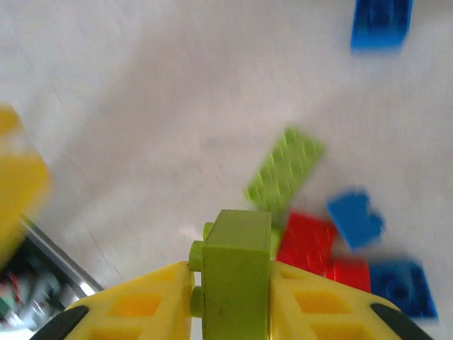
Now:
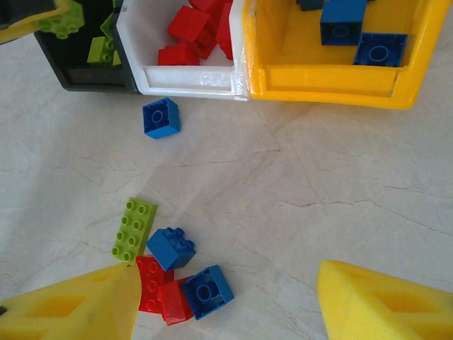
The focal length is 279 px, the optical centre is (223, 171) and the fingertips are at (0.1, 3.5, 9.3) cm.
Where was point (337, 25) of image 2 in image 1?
out of view
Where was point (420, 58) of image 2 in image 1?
out of view
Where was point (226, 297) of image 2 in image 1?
[433, 311]
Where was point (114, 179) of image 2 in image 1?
[259, 90]
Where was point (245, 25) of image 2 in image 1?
out of view
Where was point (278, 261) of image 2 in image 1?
out of view
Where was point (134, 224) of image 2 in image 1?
[292, 167]
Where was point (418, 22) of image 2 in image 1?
out of view
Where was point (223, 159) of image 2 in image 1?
out of view
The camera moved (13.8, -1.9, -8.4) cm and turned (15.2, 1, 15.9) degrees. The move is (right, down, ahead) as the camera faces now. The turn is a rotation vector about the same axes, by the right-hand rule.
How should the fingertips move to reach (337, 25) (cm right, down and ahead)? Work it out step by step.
In image 1: out of view, so can't triangulate
Estimated depth: about 22.1 cm
Right of the camera = (x - centre x) * depth / focal length = (337 - 223) * 22.1 / 279 = 9.0 cm
Down from the camera = (y - centre y) * depth / focal length = (25 - 171) * 22.1 / 279 = -11.6 cm
Offset = (right, down, depth) - fingertips = (9.0, -11.6, 22.1) - (0.1, 3.5, 9.3) = (8.9, -15.1, 12.8) cm
Between the fingers? no
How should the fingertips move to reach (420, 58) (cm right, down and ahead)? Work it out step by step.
In image 1: out of view, so can't triangulate
Estimated depth: about 17.0 cm
Right of the camera: about 12.2 cm
Down from the camera: about -6.9 cm
Offset = (right, down, depth) - fingertips = (12.2, -6.9, 17.0) - (0.1, 3.5, 9.3) = (12.1, -10.4, 7.7) cm
Between the fingers? no
